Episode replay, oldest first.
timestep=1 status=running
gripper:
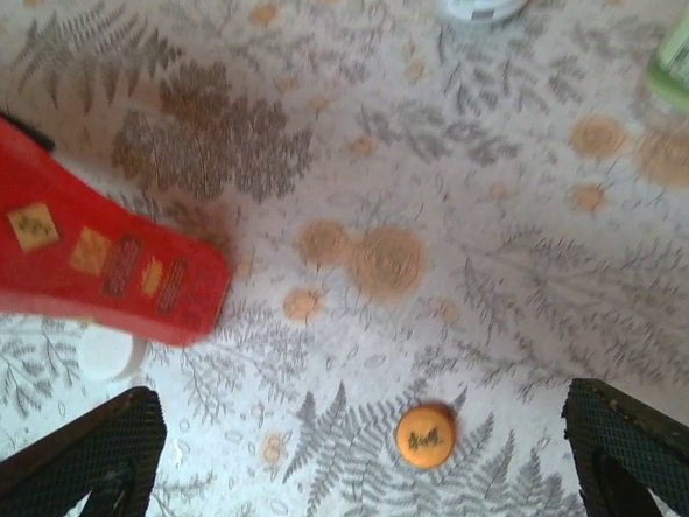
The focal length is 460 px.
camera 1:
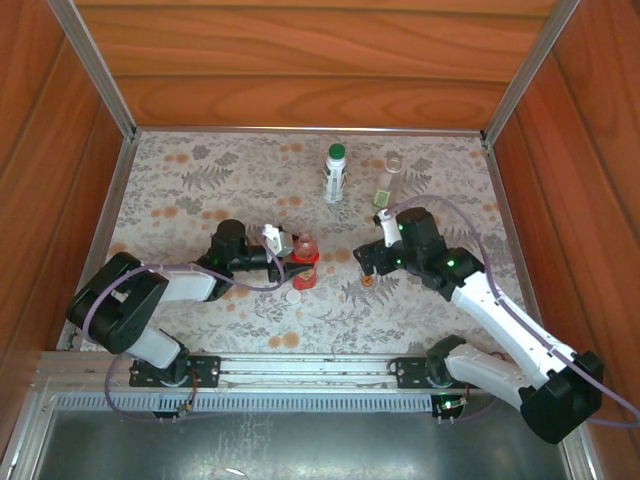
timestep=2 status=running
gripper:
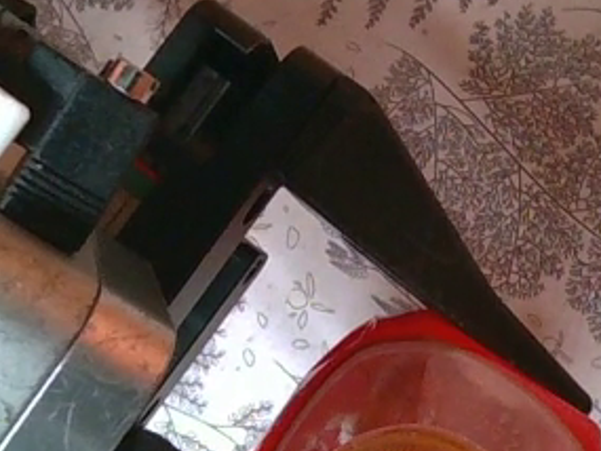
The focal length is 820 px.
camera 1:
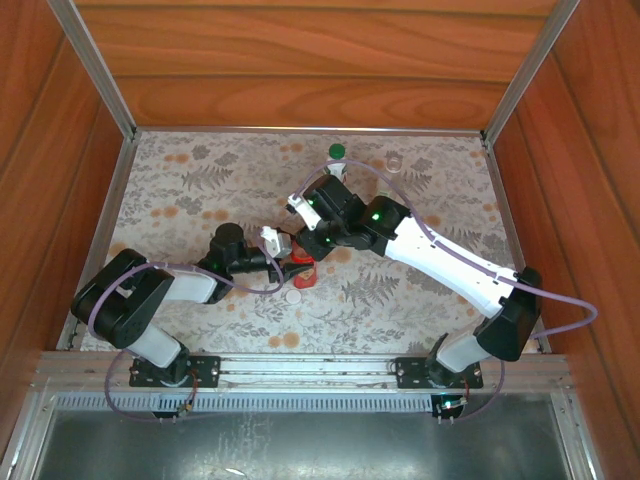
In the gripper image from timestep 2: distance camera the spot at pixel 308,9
34.3 cm
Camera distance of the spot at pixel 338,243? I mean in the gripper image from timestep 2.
32.1 cm
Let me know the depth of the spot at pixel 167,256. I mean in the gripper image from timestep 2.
13.7 cm
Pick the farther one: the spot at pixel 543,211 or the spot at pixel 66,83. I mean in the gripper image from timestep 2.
The spot at pixel 543,211
